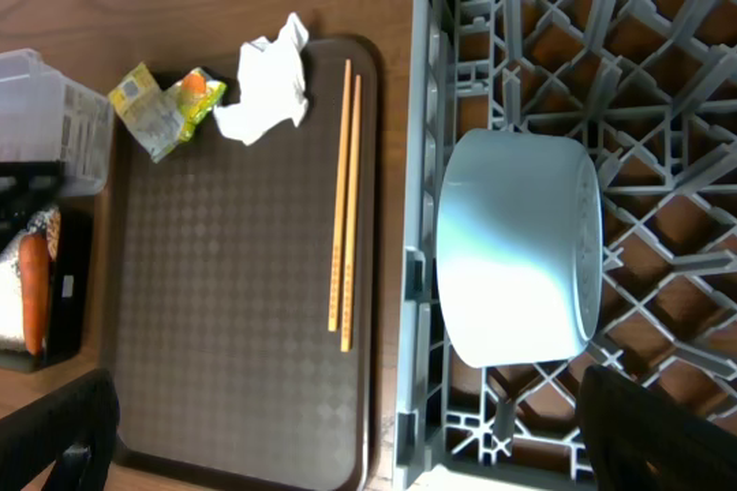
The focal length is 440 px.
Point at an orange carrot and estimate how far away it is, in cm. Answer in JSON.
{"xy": [33, 244], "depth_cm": 49.2}
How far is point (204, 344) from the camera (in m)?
0.43
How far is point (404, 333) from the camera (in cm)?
25.9
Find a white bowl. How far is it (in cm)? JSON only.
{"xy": [517, 254], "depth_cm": 16.7}
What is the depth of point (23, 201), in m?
0.30
